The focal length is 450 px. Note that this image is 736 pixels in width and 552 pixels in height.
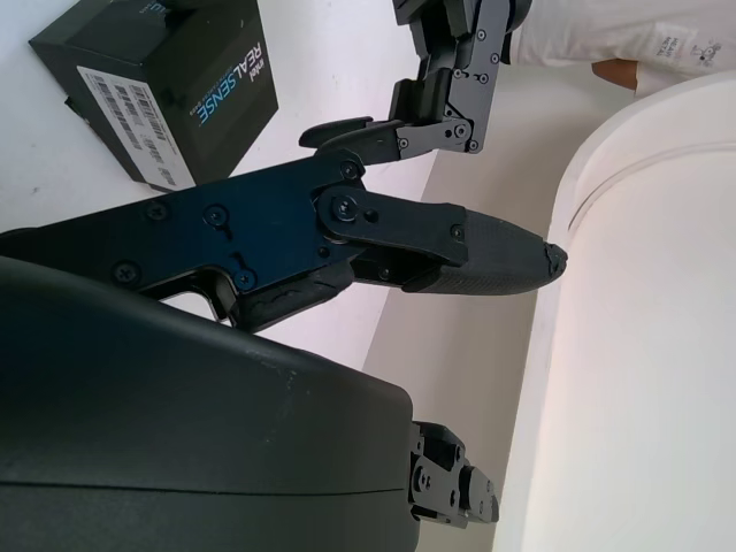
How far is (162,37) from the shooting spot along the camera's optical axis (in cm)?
19.9

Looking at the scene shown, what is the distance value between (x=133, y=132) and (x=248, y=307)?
0.19 metres

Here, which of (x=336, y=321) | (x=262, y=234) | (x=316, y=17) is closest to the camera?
(x=262, y=234)

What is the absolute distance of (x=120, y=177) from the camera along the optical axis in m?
0.26

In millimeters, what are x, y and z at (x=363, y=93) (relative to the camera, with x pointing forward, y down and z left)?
(511, -208, 15)

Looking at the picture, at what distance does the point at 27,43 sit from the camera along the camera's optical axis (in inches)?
8.04

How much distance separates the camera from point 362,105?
51.7 centimetres

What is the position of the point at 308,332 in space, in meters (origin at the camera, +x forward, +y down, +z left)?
(0.504, 0.062, 0.077)

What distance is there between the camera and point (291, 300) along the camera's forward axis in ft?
0.28

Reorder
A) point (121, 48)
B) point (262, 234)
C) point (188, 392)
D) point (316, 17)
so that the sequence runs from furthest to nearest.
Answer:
point (316, 17) → point (121, 48) → point (262, 234) → point (188, 392)

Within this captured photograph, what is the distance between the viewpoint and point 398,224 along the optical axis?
0.09 meters

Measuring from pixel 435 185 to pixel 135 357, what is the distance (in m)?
0.80

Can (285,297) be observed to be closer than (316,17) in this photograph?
Yes

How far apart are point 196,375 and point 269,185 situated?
0.04 m

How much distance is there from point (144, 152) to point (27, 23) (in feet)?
0.23

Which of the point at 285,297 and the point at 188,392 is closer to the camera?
the point at 188,392

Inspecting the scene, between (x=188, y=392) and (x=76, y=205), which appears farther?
(x=76, y=205)

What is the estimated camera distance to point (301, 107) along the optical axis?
1.343 ft

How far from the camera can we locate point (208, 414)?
6.0 cm

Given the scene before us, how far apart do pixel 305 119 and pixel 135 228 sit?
37.3 cm

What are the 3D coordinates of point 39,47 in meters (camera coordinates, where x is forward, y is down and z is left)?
(0.198, -0.101, 0.149)

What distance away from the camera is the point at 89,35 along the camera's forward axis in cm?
19.4
